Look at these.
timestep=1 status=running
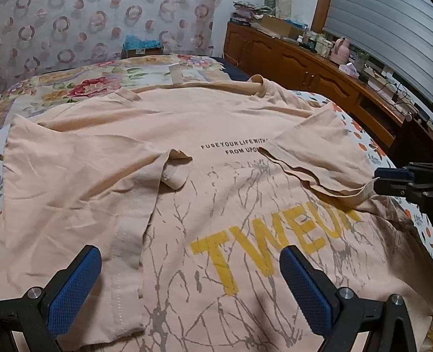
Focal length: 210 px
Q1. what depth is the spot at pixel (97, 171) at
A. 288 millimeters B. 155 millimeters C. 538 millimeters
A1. B

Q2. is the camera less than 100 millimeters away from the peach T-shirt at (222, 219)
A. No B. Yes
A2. A

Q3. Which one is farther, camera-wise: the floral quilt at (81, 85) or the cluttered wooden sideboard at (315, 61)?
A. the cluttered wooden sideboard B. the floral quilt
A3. A

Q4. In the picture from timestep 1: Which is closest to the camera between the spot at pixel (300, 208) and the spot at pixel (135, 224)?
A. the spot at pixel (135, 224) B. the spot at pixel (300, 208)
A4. A

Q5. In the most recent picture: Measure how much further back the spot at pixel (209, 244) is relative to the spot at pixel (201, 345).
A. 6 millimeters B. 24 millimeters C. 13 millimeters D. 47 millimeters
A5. D

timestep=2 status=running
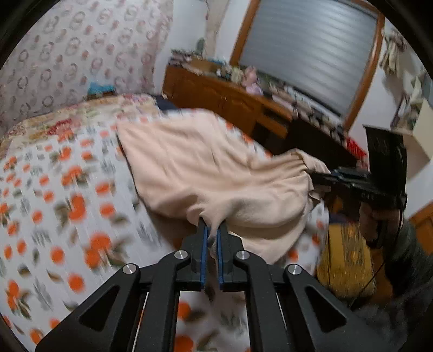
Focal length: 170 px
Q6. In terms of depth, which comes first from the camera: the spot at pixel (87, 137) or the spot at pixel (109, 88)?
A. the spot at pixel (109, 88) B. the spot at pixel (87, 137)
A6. B

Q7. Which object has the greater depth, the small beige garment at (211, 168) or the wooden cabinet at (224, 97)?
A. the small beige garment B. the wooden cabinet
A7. B

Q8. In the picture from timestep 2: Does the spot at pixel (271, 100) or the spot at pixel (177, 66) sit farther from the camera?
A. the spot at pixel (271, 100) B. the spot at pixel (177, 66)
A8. B

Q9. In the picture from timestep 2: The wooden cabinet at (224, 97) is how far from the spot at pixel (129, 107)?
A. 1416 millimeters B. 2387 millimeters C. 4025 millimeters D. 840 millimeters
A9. D

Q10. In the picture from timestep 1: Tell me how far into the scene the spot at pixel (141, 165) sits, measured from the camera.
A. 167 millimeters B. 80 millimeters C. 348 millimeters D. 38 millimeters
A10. A

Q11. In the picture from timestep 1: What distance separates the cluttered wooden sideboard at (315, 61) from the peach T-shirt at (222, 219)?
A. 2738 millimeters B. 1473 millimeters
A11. B

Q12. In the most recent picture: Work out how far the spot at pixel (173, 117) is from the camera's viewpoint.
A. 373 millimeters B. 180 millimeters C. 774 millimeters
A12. A

